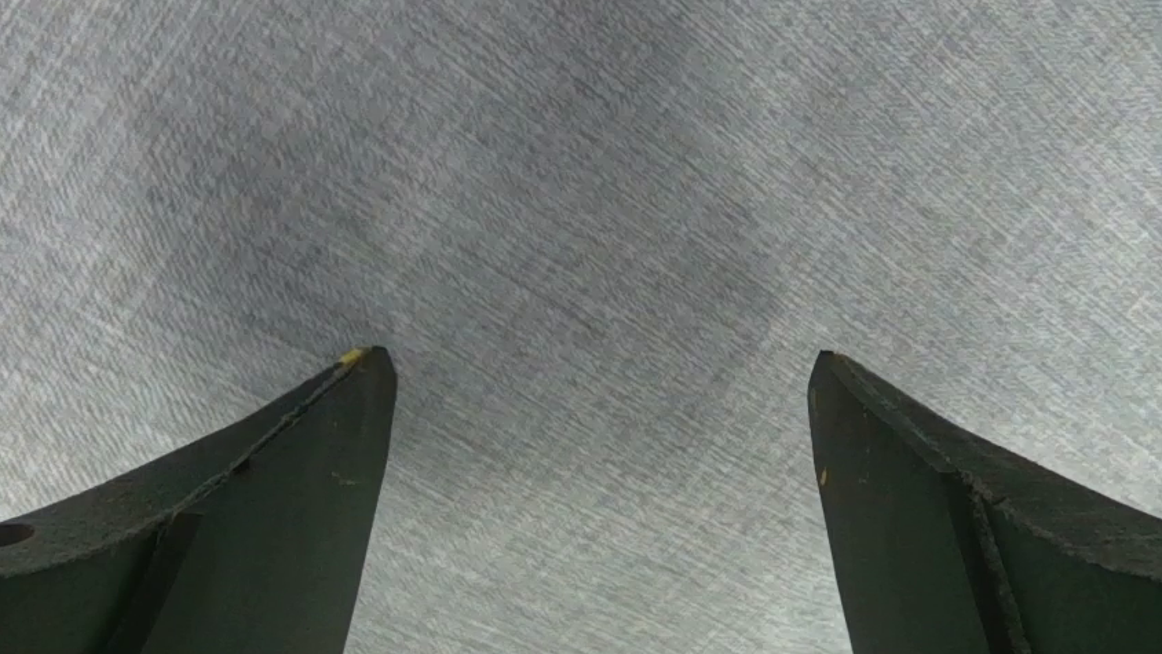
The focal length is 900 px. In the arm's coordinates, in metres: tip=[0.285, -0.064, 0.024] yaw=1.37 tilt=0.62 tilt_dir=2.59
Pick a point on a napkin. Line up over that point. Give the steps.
Napkin: at (581, 68)
Spot straight below the gripper: (582, 342)
Offset right in the picture ≈ -0.001 m
Offset up in the picture ≈ 0.049 m
Picture right, in the arm's axes = (cos(yaw), sin(yaw)) = (cos(1.37), sin(1.37)) = (0.199, 0.980)
Picture up, in the arm's axes = (-sin(yaw), cos(yaw)) = (-0.980, 0.199)
Move = offset right * picture right + offset up * picture up = -0.001 * (0.199, 0.980) + 0.049 * (-0.980, 0.199) = (-0.048, 0.009) m
Target = tip + move = (0.285, -0.064) + (-0.048, 0.009) = (0.237, -0.055) m
Length of the move = sqrt((-0.048)^2 + 0.009^2) = 0.049 m
Already lined up (within 0.02 m)? 0.049 >= 0.02, so no
